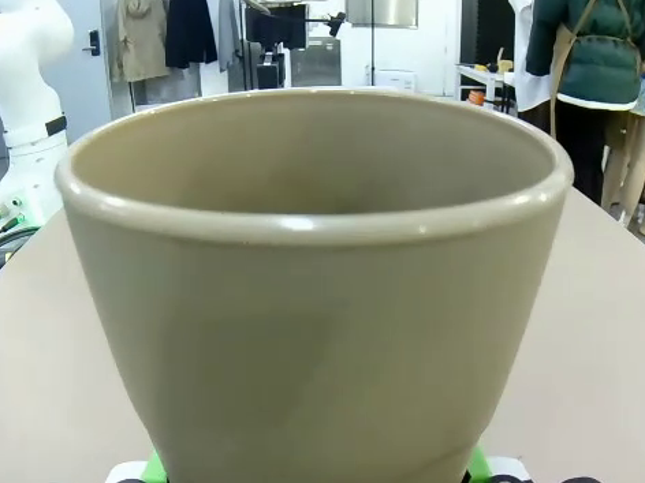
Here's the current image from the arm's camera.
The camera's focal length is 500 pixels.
Estimate the camera's range to the point at (x=462, y=82). Roughly is fine.

About 3.2 m

Find the distance between the point at (x=328, y=49) and the point at (x=462, y=82). Roughly is fine.

About 1.1 m

I need to know: is the point at (x=187, y=97) over 2 m from the camera? Answer yes or no.

Yes

